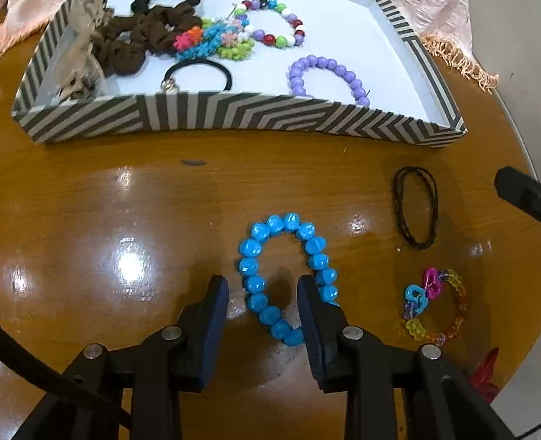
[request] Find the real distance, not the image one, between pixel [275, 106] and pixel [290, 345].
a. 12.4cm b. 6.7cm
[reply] a
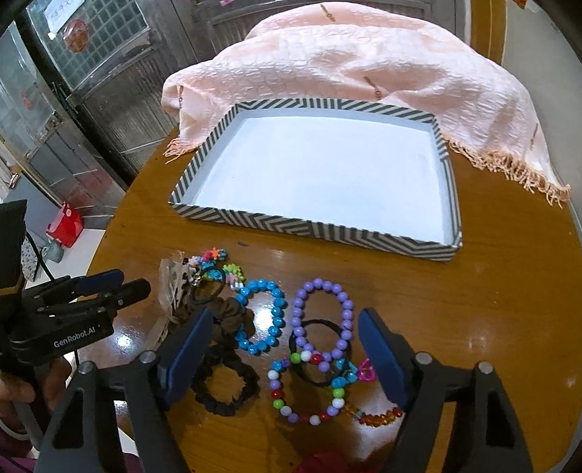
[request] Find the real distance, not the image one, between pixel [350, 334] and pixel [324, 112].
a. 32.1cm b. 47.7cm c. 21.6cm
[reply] a
